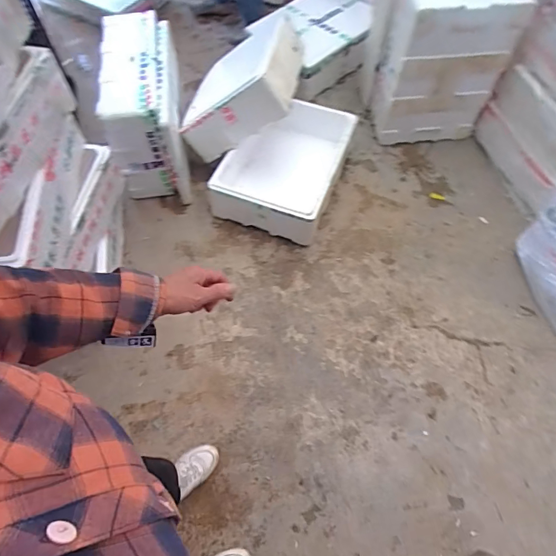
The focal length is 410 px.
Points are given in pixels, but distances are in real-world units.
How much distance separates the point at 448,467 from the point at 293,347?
584 mm

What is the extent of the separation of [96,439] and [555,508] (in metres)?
1.371

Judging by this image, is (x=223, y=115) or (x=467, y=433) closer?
(x=467, y=433)

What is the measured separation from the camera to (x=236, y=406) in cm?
128.7

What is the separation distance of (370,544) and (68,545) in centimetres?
114.0

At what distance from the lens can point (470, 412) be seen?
1.283 m

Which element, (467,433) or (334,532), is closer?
(334,532)

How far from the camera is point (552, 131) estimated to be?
151.5 cm

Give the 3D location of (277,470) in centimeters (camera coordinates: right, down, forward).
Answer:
(-0.1, 56.4, 119.9)

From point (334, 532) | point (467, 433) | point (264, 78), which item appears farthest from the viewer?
point (264, 78)

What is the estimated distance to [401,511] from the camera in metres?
1.155

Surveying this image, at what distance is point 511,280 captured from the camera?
1512 mm

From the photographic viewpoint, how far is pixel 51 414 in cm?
26.6

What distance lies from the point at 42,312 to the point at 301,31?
1.876 meters

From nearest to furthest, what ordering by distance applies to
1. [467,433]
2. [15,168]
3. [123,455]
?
[123,455] < [15,168] < [467,433]

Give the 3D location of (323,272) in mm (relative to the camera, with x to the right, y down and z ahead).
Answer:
(169, -18, 1524)

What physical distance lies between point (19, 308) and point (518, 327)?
150.3cm

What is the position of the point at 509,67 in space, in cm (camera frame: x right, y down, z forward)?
(89.1, -80.8, 159.6)

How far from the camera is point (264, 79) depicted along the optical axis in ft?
4.566

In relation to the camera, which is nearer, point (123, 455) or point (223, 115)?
point (123, 455)

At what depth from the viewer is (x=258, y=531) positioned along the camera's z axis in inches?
44.14

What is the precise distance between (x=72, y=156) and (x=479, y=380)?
1.435 meters

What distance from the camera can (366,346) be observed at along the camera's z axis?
1.392 m
